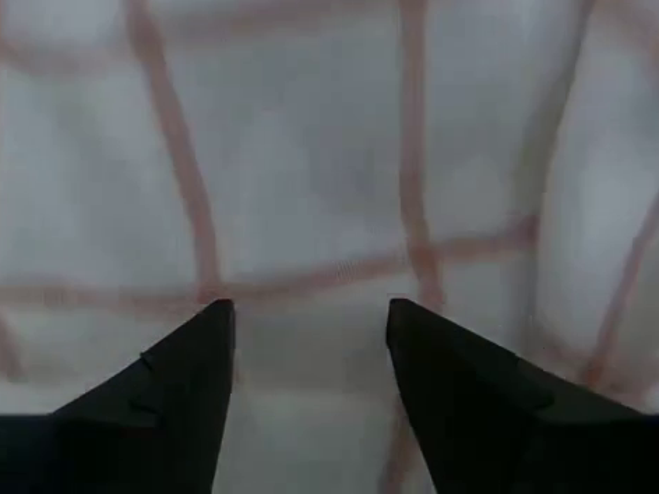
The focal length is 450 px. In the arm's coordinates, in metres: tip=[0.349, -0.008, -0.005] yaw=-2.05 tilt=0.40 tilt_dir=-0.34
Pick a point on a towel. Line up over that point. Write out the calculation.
Towel: pixel (303, 292)
Spot straight below the gripper: (313, 316)
Offset right in the picture ≈ -0.002 m
Offset up in the picture ≈ 0.007 m
Picture right, in the arm's axes = (cos(yaw), sin(yaw)) = (cos(-2.05), sin(-2.05)) = (-0.461, -0.887)
Picture up, in the arm's axes = (-sin(yaw), cos(yaw)) = (0.887, -0.461)
Move = offset right * picture right + offset up * picture up = -0.002 * (-0.461, -0.887) + 0.007 * (0.887, -0.461) = (0.007, -0.001) m
New position = tip + move = (0.349, -0.008) + (0.007, -0.001) = (0.356, -0.009) m
Length of the move = sqrt(0.007^2 + (-0.001)^2) = 0.007 m
Already lined up (within 0.02 m)? 0.007 < 0.02, so yes
